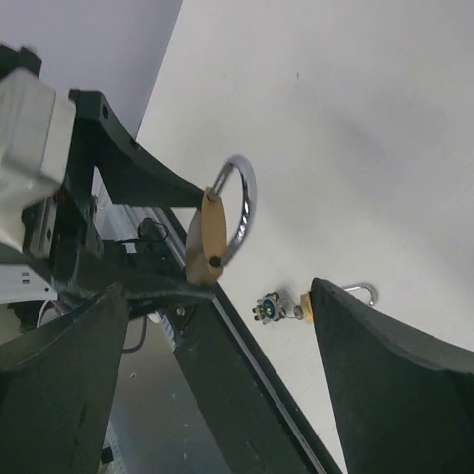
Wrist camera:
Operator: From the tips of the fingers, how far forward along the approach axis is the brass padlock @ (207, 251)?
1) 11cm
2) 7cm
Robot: 2
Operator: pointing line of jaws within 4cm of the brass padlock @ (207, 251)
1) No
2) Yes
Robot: 1
